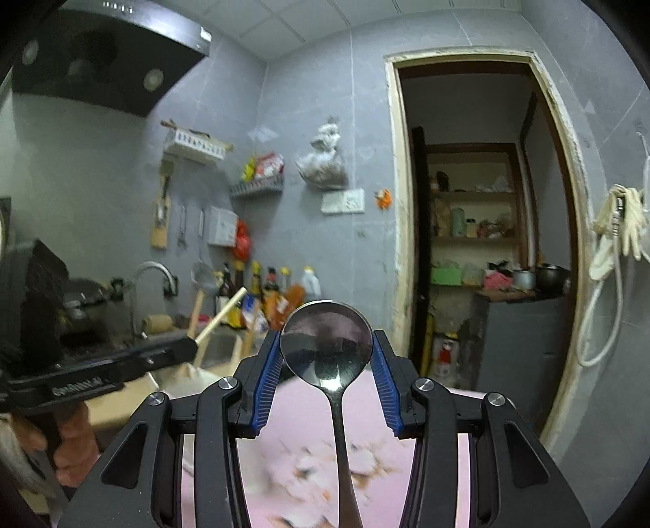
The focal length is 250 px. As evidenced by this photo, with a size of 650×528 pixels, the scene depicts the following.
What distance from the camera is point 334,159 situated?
0.865 m

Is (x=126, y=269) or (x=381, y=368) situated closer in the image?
(x=381, y=368)

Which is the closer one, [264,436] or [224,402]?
[224,402]

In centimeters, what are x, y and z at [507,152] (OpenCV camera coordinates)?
(154.6, -99.6, 148.9)

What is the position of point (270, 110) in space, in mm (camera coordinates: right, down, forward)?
(-283, -877, 1138)

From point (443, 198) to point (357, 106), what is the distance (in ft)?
4.363

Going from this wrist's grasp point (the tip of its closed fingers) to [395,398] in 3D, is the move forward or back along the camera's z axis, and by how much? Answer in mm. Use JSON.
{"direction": "back", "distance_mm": 55}

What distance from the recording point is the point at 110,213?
0.621 metres

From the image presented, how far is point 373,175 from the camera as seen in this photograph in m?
0.867

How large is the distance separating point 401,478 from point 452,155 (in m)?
2.287

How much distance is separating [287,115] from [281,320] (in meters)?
0.981

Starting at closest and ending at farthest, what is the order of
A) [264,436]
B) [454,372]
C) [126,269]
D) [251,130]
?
[264,436] → [126,269] → [251,130] → [454,372]

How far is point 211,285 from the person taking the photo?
1007 millimetres

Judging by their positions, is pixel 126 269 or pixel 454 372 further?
pixel 454 372

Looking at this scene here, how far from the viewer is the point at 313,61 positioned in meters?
1.001

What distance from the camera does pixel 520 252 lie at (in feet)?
4.890

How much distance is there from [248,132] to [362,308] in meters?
1.062

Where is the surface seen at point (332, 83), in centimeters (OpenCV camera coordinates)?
(4.8, -89.9, 94.6)

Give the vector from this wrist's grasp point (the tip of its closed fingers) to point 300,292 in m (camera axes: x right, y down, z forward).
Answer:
(-0.081, 0.039, 0.767)

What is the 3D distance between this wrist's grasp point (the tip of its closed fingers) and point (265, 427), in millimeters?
313

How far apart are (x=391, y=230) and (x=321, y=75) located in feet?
2.914

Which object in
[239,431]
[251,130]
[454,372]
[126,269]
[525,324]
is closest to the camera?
[239,431]

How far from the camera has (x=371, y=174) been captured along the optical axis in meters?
0.871

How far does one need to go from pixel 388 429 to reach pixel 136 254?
3.053 feet

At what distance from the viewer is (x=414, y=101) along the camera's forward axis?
5.207ft

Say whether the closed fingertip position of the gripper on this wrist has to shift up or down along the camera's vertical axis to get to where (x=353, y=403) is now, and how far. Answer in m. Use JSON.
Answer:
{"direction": "down", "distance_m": 0.212}

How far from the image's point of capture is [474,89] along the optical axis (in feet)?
4.233
